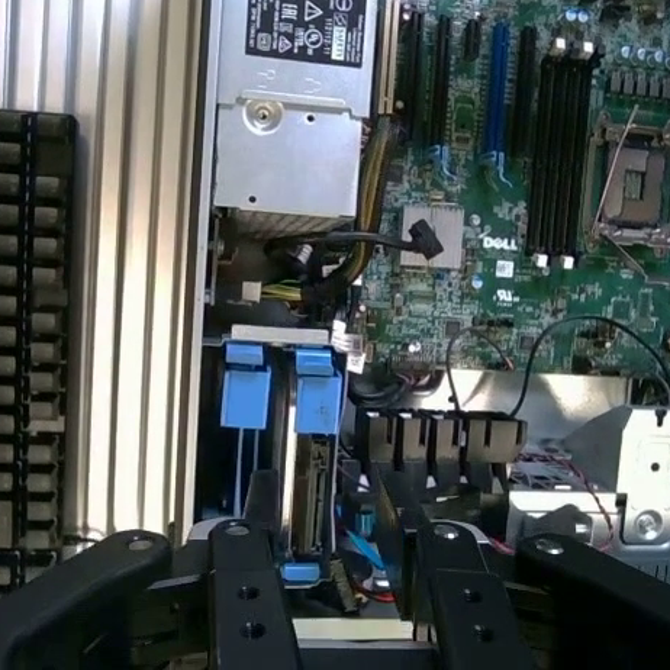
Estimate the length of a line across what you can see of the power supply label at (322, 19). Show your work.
Real size ≈ 5.1 cm
Edge pixels: (246, 16), (364, 21)
Size in pixels = √((364 - 246)² + (21 - 16)²) = 118 px
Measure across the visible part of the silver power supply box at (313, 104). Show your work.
Real size ≈ 6.5 cm
Edge pixels: (218, 100), (369, 107)
Size in pixels = √((369 - 218)² + (107 - 100)²) = 151 px
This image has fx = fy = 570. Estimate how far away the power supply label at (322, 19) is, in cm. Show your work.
Distance = focal length · real size / size in pixels = 570 · 5.1 / 118 = 24.6 cm
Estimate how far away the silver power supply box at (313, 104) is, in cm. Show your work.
Distance = focal length · real size / size in pixels = 570 · 6.5 / 151 = 24.5 cm
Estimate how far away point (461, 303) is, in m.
0.418
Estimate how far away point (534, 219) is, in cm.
41.5
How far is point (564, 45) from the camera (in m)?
0.392
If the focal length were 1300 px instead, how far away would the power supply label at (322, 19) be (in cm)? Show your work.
Distance = focal length · real size / size in pixels = 1300 · 5.1 / 118 = 56.2 cm
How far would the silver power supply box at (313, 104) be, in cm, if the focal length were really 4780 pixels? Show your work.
Distance = focal length · real size / size in pixels = 4780 · 6.5 / 151 = 205.8 cm
